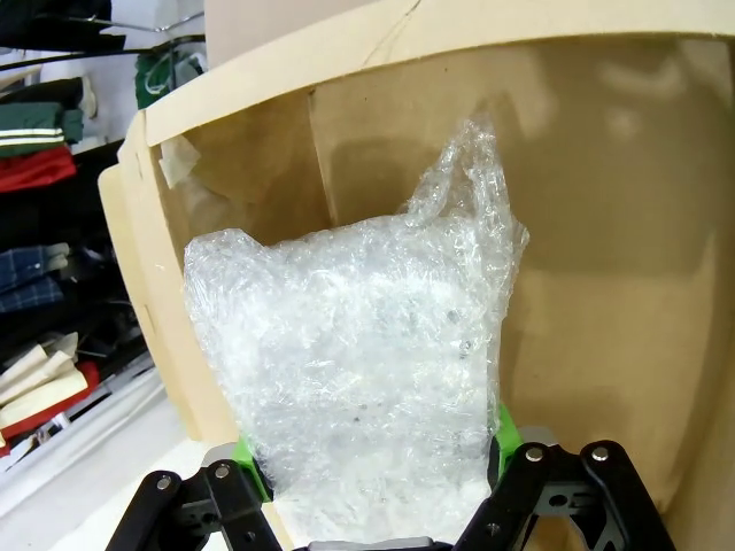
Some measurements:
straight-line distance the open cardboard box at x=597, y=230 to the spot at pixel x=479, y=167 (m)	0.07
camera depth of the wrapped clock at x=357, y=367 (m)	0.10
the open cardboard box at x=597, y=230 depth from viewpoint (m)	0.14
the spot at pixel x=401, y=169-the spot at pixel x=163, y=351 closer to camera	spot at pixel x=401, y=169
the spot at pixel x=289, y=254 camera depth (m)	0.10
deeper of the spot at pixel x=479, y=167 and the spot at pixel x=540, y=85	spot at pixel x=540, y=85
